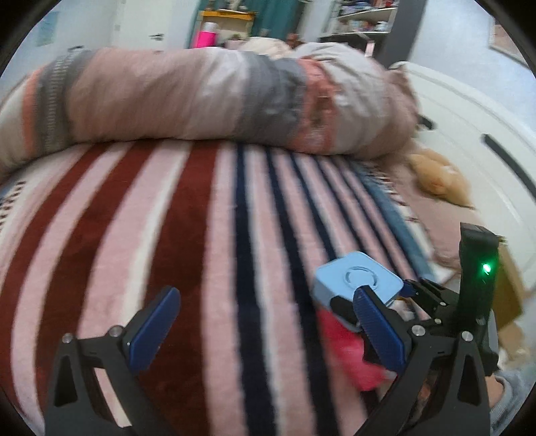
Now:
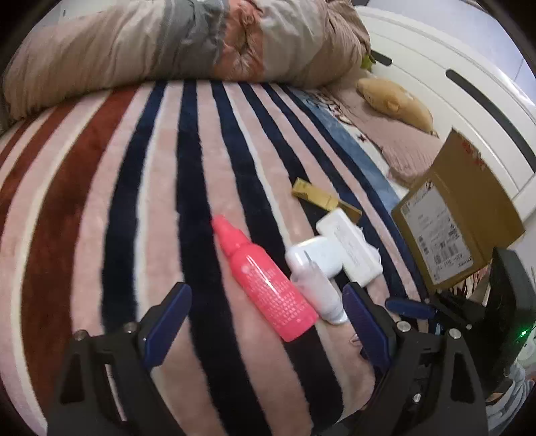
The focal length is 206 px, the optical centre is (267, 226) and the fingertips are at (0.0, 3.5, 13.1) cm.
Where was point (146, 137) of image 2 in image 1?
[248, 218]
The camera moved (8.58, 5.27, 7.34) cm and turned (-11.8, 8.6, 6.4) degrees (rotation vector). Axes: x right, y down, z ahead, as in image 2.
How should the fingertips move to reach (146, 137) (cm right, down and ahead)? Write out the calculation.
Match in image 1: (248, 218)
Lens distortion: too large to triangulate
Estimated depth ≈ 22.7 cm
Right of the camera ≈ -16.6 cm
Down from the camera ≈ -12.3 cm
From the fingertips = (right, down, depth) - fingertips = (-16.6, -12.3, 22.7) - (0.0, 3.5, 13.1) = (-16.6, -15.8, 9.6) cm
Between the fingers? no
